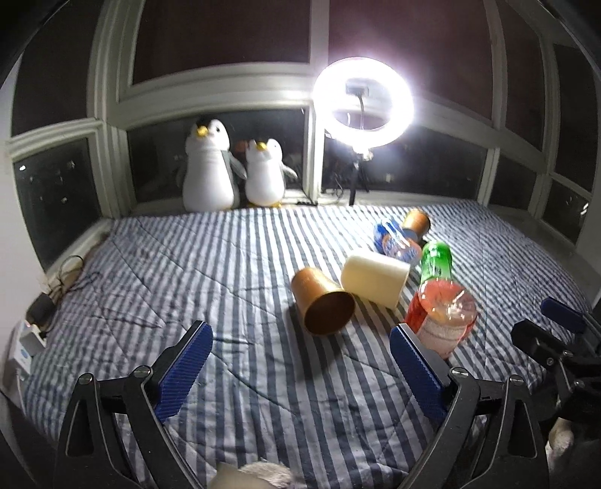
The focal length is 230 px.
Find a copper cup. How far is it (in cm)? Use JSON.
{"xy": [326, 306], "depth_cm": 31.8}
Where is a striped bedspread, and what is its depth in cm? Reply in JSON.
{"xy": [328, 408], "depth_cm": 20.9}
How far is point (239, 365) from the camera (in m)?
0.252
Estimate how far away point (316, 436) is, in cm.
18.2
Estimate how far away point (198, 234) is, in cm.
52.6
